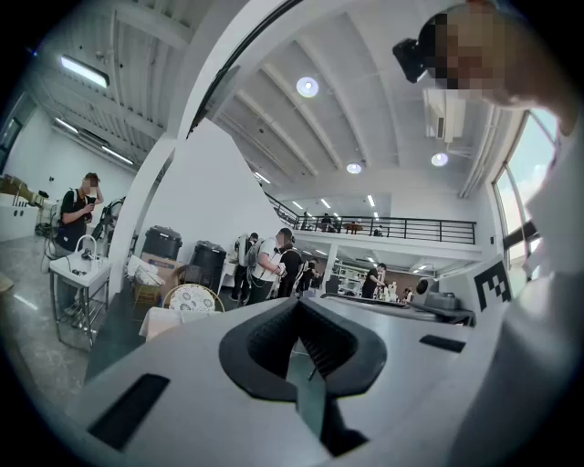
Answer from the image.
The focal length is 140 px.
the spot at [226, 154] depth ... 9 feet
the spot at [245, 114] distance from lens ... 14 feet
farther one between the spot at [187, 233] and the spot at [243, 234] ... The spot at [243, 234]
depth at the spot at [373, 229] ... 19 feet
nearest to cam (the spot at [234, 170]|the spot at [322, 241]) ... The spot at [234, 170]
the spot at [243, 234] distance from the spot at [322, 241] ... 12 feet
